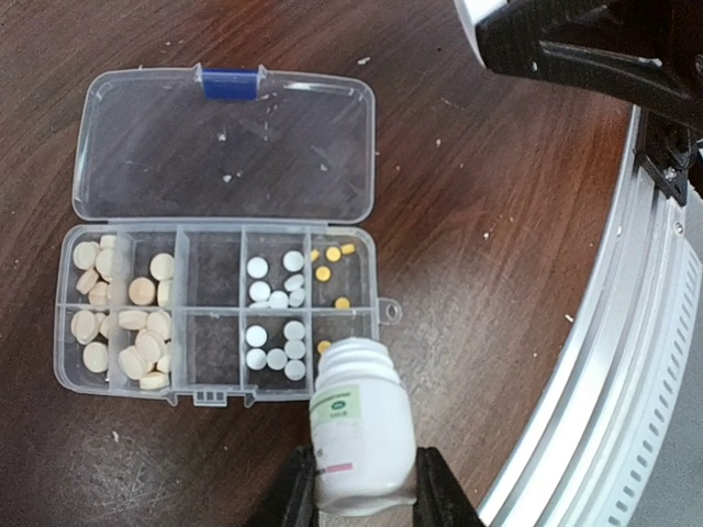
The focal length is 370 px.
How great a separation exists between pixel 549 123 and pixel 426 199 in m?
0.12

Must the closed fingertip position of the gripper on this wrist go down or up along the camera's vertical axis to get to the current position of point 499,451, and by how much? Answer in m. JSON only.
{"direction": "down", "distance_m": 0.033}

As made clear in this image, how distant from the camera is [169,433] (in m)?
0.13

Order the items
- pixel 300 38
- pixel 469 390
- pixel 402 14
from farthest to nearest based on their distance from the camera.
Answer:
pixel 402 14 > pixel 300 38 > pixel 469 390

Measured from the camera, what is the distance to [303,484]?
0.08 metres

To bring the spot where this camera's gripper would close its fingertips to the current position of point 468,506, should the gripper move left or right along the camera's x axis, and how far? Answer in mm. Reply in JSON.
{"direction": "right", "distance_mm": 20}

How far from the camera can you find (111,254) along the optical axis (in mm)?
124

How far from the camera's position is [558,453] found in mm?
163

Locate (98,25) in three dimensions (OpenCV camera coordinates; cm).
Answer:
(-16.2, -15.3, 15.2)

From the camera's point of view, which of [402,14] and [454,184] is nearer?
[454,184]

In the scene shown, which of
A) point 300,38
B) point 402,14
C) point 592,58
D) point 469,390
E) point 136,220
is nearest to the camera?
point 592,58

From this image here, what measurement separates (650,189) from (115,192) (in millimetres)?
360

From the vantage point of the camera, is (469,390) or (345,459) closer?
(345,459)

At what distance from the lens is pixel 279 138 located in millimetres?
163

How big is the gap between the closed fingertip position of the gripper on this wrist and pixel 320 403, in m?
0.02

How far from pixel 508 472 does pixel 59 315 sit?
0.21 meters

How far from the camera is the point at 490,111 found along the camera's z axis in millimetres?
200

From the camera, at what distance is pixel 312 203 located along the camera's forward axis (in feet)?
0.53

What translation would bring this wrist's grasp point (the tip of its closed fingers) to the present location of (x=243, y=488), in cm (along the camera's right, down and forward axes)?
(-4.9, 3.4, 3.5)

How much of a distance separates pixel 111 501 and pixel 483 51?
0.21 metres

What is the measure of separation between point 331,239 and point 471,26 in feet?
0.33

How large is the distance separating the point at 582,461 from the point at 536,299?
100 millimetres

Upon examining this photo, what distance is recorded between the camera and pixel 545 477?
0.16m

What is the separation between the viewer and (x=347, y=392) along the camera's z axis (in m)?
0.09

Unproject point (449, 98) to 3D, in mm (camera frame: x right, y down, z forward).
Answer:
(51, -102, 195)

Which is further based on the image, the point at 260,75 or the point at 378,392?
the point at 260,75

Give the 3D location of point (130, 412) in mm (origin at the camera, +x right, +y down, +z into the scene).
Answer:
(-94, 56, 123)
